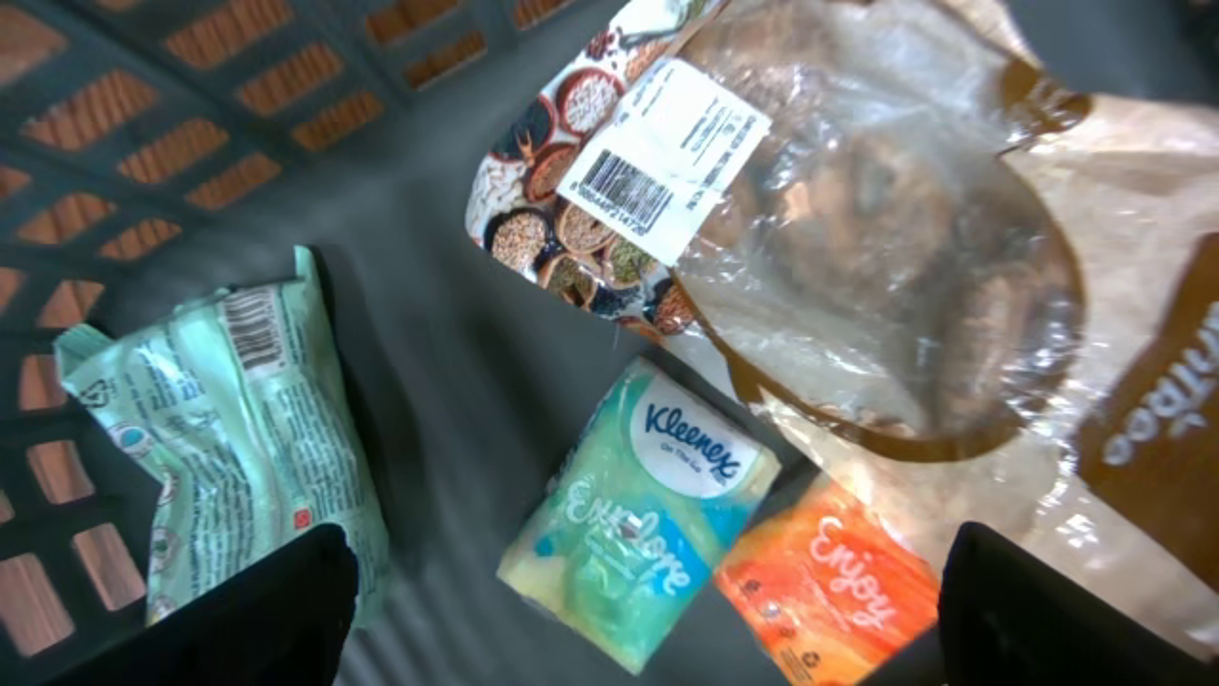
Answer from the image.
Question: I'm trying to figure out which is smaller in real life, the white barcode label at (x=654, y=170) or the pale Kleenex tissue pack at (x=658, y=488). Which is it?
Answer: white barcode label

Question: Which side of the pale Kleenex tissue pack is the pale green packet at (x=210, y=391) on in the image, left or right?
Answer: left

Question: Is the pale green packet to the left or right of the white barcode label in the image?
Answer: left

